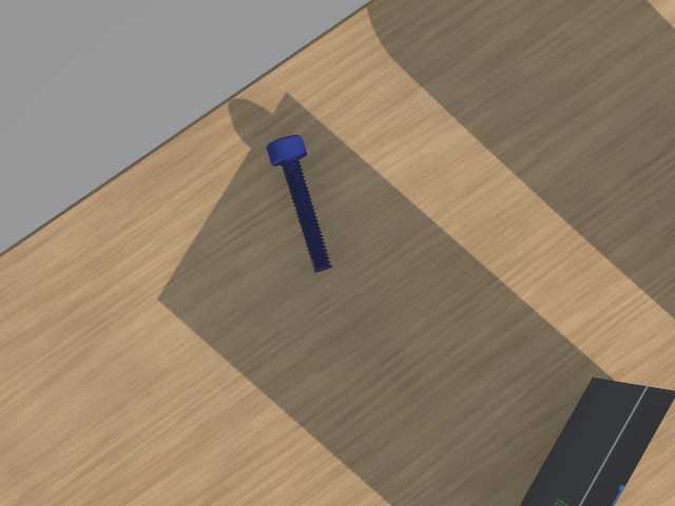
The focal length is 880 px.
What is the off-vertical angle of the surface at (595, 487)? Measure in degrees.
About 0 degrees.
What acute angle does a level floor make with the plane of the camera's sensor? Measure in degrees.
About 5 degrees.
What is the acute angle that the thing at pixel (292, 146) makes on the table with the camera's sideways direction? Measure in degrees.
About 73 degrees.
